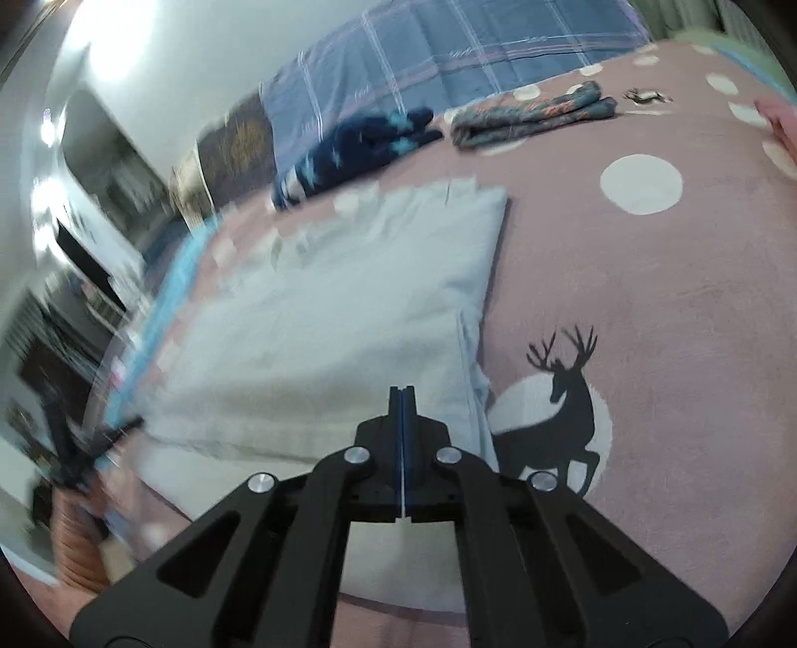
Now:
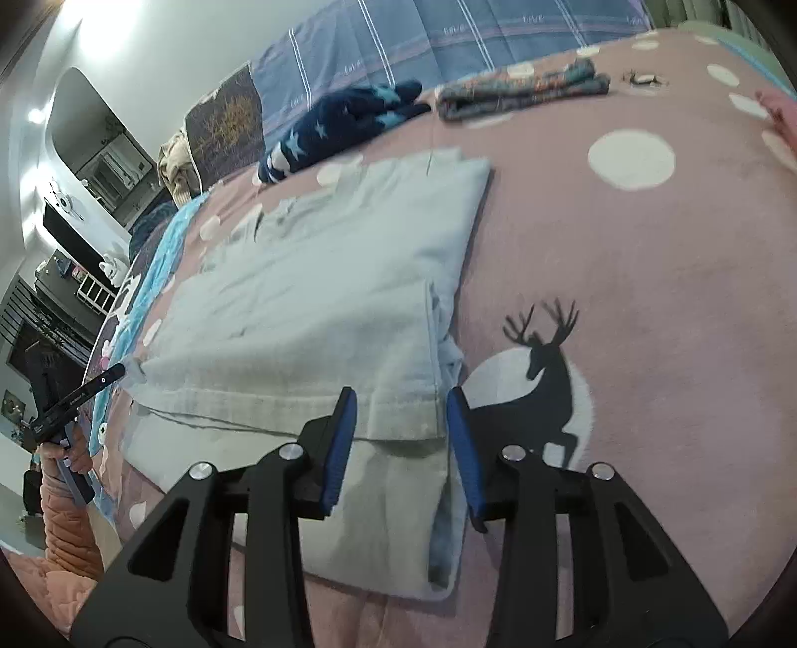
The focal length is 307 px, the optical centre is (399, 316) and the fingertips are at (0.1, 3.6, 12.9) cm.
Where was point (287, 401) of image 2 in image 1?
[318, 428]
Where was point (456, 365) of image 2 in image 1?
[483, 391]
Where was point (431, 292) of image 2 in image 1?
[461, 321]
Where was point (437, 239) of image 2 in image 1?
[461, 269]
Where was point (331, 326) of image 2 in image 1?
[361, 354]
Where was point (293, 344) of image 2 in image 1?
[322, 372]
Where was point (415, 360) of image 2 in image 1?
[448, 384]
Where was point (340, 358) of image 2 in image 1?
[372, 385]
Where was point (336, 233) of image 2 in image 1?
[358, 261]
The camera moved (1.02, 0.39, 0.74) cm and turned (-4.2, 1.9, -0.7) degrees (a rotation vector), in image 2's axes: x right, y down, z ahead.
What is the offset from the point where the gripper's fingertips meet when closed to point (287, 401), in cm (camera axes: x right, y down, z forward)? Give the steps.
In image 1: (318, 428)
Lens distortion: too large to triangulate
Depth by eye ~ 17.3 cm
Right of the camera ~ -6.8 cm
Down from the camera ~ 5.1 cm
Offset = (right, down, depth) - fingertips = (-6.8, 5.1, 17.3) - (0.1, 3.6, 12.9) = (-6.9, 1.5, 4.4) cm
If I closed now, would that point be between the fingertips? no
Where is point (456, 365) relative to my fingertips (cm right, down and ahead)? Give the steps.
In image 1: (483, 391)
Lens distortion: too large to triangulate
Depth by eye ~ 14.4 cm
Right of the camera = (x - centre x) * depth / focal length = (456 - 399) * 14.4 / 307 = 2.7 cm
Down from the camera = (y - centre y) * depth / focal length = (365 - 316) * 14.4 / 307 = 2.3 cm
Offset = (right, down, depth) - fingertips = (2.7, 2.3, 14.4) - (0.1, 3.6, 12.9) = (2.6, -1.3, 1.5) cm
If I closed now, would that point be between the fingertips? no
